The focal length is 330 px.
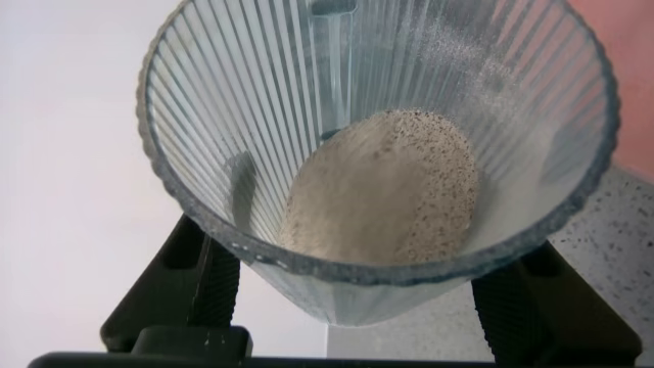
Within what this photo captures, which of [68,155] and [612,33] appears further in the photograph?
[68,155]

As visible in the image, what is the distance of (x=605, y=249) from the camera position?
0.620 feet

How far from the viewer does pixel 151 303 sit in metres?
0.070

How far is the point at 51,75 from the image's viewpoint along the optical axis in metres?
0.410

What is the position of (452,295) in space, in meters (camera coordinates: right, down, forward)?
(0.134, 0.115, 0.334)

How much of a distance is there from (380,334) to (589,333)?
1.705ft

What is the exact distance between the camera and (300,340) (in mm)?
798

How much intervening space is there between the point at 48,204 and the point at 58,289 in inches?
5.64

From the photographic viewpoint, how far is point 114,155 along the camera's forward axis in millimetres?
455

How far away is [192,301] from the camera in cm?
7.1

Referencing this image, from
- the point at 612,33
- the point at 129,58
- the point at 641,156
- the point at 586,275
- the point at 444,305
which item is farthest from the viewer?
the point at 129,58

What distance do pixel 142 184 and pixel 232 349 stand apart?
0.484 metres

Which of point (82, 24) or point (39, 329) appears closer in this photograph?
point (82, 24)

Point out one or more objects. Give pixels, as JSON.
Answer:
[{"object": "ribbed cup", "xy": [378, 143]}]

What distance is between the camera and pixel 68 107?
42.4 centimetres

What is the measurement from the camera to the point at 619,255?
183 mm

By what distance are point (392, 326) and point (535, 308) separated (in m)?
0.458

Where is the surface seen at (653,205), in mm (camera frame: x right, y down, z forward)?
(167, 12, 164)
